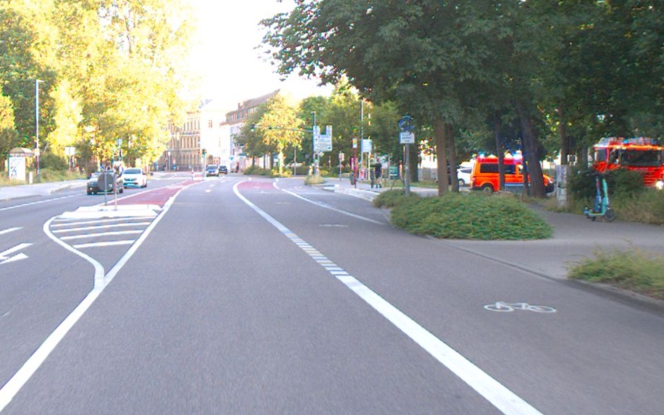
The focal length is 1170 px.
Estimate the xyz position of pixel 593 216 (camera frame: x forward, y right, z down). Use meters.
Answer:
(32.03, 6.95, 0.23)

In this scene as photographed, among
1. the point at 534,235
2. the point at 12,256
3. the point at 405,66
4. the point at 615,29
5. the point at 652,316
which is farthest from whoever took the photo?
the point at 615,29

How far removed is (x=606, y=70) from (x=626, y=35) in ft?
14.9

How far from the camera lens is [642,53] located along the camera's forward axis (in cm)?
3209

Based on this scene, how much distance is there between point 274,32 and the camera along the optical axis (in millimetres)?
31907

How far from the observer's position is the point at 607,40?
33434 millimetres

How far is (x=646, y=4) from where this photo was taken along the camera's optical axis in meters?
35.4

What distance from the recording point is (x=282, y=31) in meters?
30.5

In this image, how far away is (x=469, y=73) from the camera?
28.8 metres

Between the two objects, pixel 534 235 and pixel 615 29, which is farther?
pixel 615 29

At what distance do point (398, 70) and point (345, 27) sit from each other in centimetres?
225

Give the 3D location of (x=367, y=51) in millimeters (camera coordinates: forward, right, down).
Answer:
(30353, 911, -3870)

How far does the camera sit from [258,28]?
31589mm

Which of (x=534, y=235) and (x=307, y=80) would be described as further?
(x=307, y=80)

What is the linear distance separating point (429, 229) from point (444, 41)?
17.0 ft

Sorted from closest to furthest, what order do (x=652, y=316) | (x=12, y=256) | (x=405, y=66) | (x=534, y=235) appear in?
(x=652, y=316) → (x=12, y=256) → (x=534, y=235) → (x=405, y=66)

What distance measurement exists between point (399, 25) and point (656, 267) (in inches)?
563

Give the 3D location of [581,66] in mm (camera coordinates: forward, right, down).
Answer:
(34296, 7173, -3876)

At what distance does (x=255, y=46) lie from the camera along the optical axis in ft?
102

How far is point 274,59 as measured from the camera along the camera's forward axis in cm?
3151

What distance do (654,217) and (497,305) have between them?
57.0 ft

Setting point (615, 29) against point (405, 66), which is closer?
point (405, 66)

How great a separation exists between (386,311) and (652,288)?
3743mm
